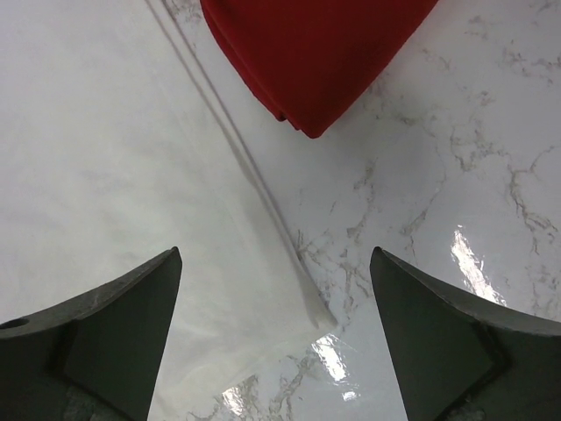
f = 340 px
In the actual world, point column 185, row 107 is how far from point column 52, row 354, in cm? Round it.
17 centimeters

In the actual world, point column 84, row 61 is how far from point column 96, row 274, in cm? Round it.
14 centimeters

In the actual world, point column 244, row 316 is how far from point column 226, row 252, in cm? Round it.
4 centimeters

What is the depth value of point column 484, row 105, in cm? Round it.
16 centimeters

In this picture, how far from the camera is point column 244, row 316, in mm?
205 millimeters

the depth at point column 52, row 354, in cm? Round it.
7 centimeters

